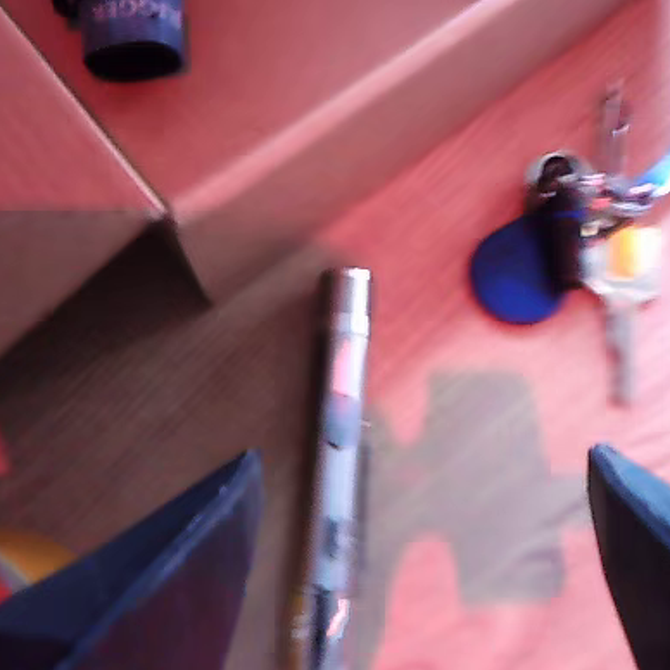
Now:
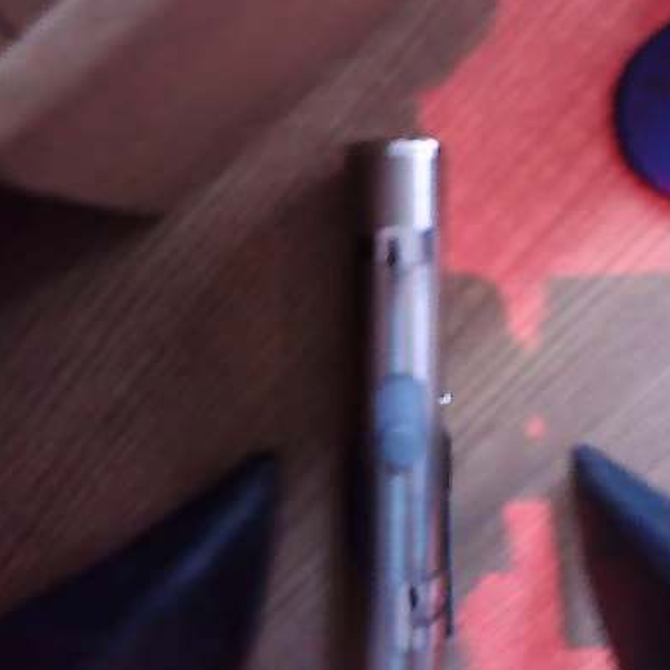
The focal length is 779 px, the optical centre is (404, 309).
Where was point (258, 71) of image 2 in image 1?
[282, 227]
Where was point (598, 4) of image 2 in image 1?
[461, 217]
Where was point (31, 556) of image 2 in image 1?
[100, 511]
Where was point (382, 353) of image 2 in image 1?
[333, 381]
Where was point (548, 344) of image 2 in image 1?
[430, 398]
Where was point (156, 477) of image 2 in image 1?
[186, 464]
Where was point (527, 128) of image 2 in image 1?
[422, 277]
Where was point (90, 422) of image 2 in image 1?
[151, 427]
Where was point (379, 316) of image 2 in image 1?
[332, 362]
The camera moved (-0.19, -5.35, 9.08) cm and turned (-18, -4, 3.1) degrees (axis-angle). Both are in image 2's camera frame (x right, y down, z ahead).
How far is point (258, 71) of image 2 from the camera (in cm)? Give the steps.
Match in image 1: (282, 227)
Lens distortion: small
Corrected for the turn = (282, 227) rotated by (18, 4, -3.1) degrees = (318, -30)
Shift in y = -30 - 71 = -101 px
Pixels from centre = -30 - 309 = -339 px
Depth = (focal length * move down - pixels from centre * move ahead) / shift = (779 * (-5.35) - (-339) * 9.08) / (-101) = (-4167.65 - (-3078.12)) / (-101) = -1089.53 / (-101) = 10.8 cm
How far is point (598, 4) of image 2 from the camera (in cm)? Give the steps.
Match in image 1: (461, 217)
Lens distortion: small
Corrected for the turn = (461, 217) rotated by (18, 4, -3.1) degrees = (512, -57)
Shift in x = 512 - 598 = -86 px
Pixels from centre = 512 - 404 = 108 px
Depth = (focal length * move right - pixels from centre * move ahead) / shift = (779 * (-0.19) - 108 * 9.08) / (-86) = (-148.01 - 980.64) / (-86) = -1128.65 / (-86) = 13.1 cm
